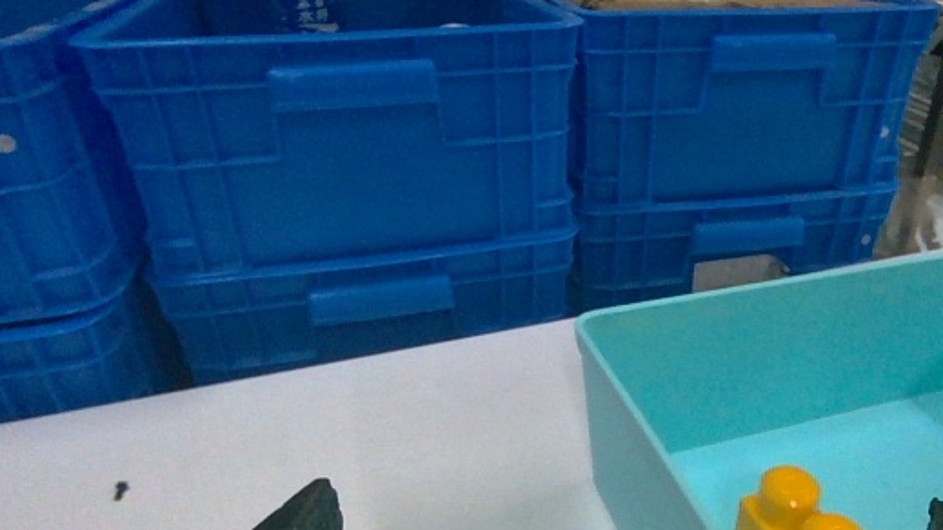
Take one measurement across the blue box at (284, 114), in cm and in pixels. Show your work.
Real span ≈ 28.5 cm
Opposite edges: (120, 133), (567, 83)
Span in the image = √((567 - 120)² + (133 - 83)²) = 450 px
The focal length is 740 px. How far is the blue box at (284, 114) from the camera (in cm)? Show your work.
Distance from the camera = focal length · real span / span in the image = 740 · 28.5 / 450 = 46.9 cm
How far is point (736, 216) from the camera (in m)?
0.639
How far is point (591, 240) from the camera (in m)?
0.619
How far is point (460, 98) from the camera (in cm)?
48.9
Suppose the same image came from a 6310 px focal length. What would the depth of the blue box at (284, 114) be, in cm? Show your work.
Distance from the camera = focal length · real span / span in the image = 6310 · 28.5 / 450 = 399.6 cm
